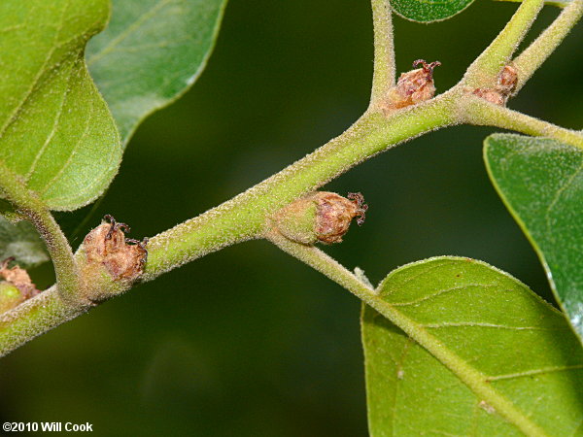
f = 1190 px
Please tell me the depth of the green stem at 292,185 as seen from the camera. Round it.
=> About 6 cm.
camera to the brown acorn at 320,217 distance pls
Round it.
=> About 6 cm.
